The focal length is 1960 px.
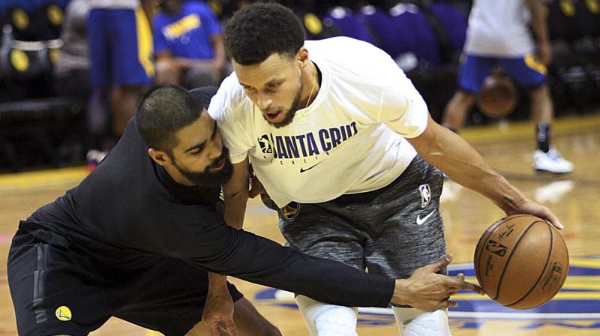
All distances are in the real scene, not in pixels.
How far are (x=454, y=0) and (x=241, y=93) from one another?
17.1 m

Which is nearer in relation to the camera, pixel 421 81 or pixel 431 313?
pixel 431 313

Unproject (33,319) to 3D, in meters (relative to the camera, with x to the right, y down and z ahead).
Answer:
(-0.80, 0.46, 5.90)

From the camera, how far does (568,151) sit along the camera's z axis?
17437 mm

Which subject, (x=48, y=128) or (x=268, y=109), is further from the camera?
(x=48, y=128)

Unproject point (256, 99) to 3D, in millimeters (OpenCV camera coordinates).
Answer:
(-124, -194, 5535)

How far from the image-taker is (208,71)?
17891 mm

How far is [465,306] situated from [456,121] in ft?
22.4

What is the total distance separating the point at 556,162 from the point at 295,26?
8.96 meters

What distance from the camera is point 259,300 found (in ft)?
27.7

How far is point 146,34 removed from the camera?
16.9 metres

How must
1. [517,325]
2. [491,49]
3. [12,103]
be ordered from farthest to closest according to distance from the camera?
[12,103], [491,49], [517,325]

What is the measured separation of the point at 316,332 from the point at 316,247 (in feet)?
1.23

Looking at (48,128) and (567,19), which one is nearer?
(48,128)

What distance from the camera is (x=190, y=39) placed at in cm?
1809

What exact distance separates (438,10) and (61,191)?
24.7 feet

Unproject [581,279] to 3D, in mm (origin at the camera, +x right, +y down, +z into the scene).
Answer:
(1212, 479, 8414)

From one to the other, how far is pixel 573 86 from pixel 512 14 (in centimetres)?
842

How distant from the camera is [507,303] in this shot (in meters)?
6.20

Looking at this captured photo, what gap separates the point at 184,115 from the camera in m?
5.60

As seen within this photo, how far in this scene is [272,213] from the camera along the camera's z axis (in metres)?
12.5

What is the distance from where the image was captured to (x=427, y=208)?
6.30 m

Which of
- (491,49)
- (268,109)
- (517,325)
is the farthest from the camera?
(491,49)
